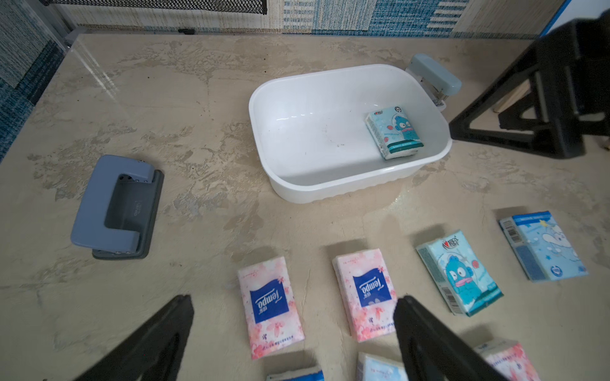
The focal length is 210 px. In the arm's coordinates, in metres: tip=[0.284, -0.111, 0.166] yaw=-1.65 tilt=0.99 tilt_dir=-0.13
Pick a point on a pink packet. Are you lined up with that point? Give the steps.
Pink packet: pixel (274, 323)
Going straight down, the gripper lands at: (284, 310)
Gap right in the image ≈ -0.009 m
Gap up in the image ≈ -0.010 m
Image right, in the arm's axes = (cos(yaw), sin(yaw)) = (cos(-1.65), sin(-1.65)) = (-0.079, -0.997)
Image up, in the arm's axes = (-sin(yaw), cos(yaw)) = (0.997, -0.079)
Move = gap right × image right + gap up × image up = -0.009 × (-0.079, -0.997) + (-0.010) × (0.997, -0.079) = (-0.009, 0.010) m
New position = tip + move = (0.284, -0.111) + (-0.009, 0.010) = (0.275, -0.101) m
Length of the move = √((-0.009)² + 0.010²) = 0.013 m
Lined up (within 0.02 m)? 0.013 < 0.02, so yes
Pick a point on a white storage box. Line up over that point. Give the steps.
White storage box: pixel (318, 151)
Going straight down, the gripper lands at: (284, 310)
Gap right in the image ≈ 0.047 m
Gap up in the image ≈ 0.192 m
Image right, in the arm's axes = (cos(yaw), sin(yaw)) = (cos(-1.65), sin(-1.65)) = (-0.079, -0.997)
Image up, in the arm's axes = (-sin(yaw), cos(yaw)) = (0.997, -0.079)
Move = gap right × image right + gap up × image up = 0.047 × (-0.079, -0.997) + 0.192 × (0.997, -0.079) = (0.188, -0.062) m
New position = tip + move = (0.284, -0.111) + (0.188, -0.062) = (0.472, -0.173) m
Length of the move = √(0.188² + (-0.062)²) = 0.198 m
Lined up already (within 0.02 m)? 0.198 ≥ 0.02, so no
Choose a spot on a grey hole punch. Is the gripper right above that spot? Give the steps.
Grey hole punch: pixel (132, 179)
Going straight down, the gripper lands at: (284, 310)
Gap right in the image ≈ -0.184 m
Gap up in the image ≈ 0.130 m
Image right, in the arm's axes = (cos(yaw), sin(yaw)) = (cos(-1.65), sin(-1.65)) = (-0.079, -0.997)
Image up, in the arm's axes = (-sin(yaw), cos(yaw)) = (0.997, -0.079)
Move = gap right × image right + gap up × image up = -0.184 × (-0.079, -0.997) + 0.130 × (0.997, -0.079) = (0.144, 0.173) m
New position = tip + move = (0.284, -0.111) + (0.144, 0.173) = (0.428, 0.062) m
Length of the move = √(0.144² + 0.173²) = 0.225 m
Lined up (within 0.02 m)? 0.225 ≥ 0.02, so no
